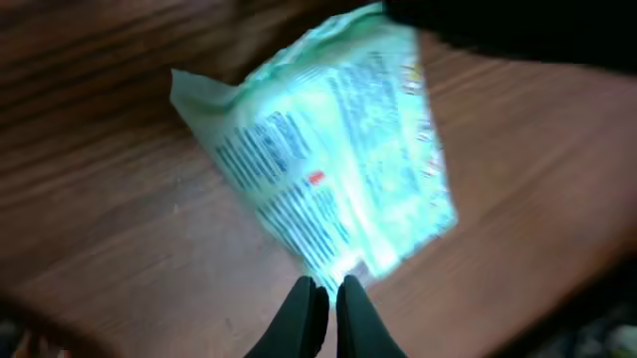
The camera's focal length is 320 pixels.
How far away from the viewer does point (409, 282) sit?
19.2 centimetres.
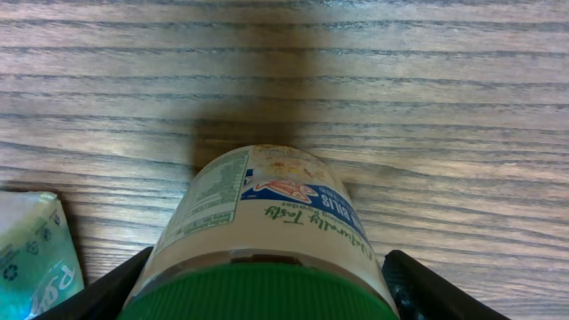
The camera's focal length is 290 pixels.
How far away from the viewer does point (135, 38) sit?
9.3 centimetres.
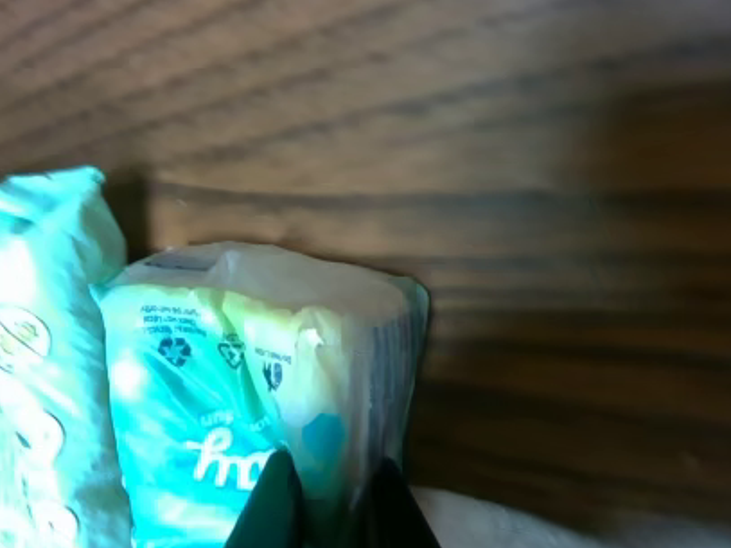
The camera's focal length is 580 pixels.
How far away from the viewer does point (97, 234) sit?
10.4 centimetres.
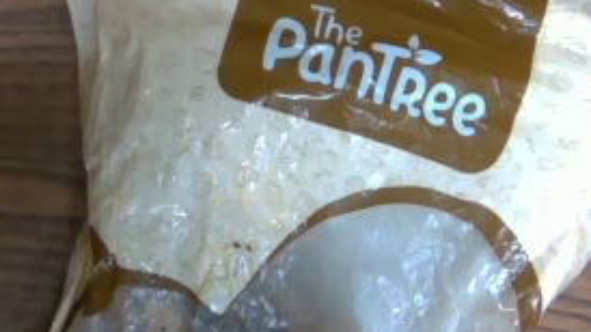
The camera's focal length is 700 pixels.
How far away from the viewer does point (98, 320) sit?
16.9 centimetres.
